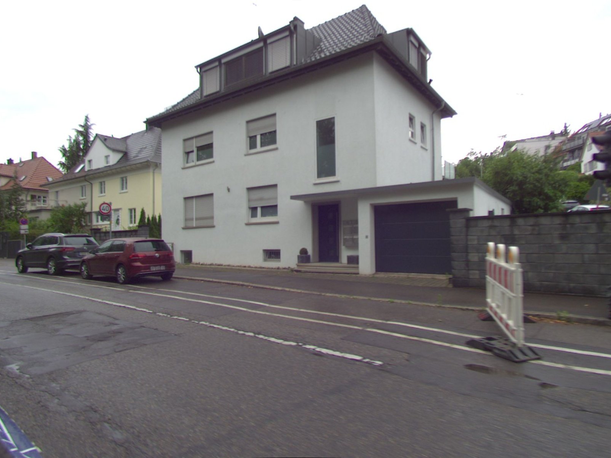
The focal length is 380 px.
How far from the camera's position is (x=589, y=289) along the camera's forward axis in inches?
305

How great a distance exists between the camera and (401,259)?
12.0 m

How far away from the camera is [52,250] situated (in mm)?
15106

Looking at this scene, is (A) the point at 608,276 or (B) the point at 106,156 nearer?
(A) the point at 608,276

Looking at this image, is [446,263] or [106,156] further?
[106,156]

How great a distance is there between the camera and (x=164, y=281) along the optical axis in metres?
12.8

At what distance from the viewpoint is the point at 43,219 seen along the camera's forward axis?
37298 millimetres

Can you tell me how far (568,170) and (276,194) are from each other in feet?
38.7

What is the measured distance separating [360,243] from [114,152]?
31.5m

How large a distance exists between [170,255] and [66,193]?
1319 inches

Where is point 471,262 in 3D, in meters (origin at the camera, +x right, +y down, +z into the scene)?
(3.98, 0.78, 9.22)

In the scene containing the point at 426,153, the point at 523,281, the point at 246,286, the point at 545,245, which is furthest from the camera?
the point at 426,153

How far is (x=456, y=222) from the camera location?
435 inches

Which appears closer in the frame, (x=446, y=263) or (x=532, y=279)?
(x=532, y=279)

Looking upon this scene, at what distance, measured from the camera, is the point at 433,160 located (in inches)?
711

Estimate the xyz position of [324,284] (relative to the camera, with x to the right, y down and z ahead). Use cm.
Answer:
(53, 155, 1103)

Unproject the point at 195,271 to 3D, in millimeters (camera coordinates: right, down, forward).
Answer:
(-4248, 1626, 14702)

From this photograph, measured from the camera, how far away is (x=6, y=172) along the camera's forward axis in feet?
164

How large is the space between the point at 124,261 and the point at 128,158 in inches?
1061

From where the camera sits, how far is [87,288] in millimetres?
11017

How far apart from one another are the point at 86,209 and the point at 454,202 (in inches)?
1429

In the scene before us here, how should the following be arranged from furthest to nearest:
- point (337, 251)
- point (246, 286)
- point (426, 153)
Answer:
point (426, 153) → point (337, 251) → point (246, 286)

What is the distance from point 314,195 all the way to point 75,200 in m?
34.3
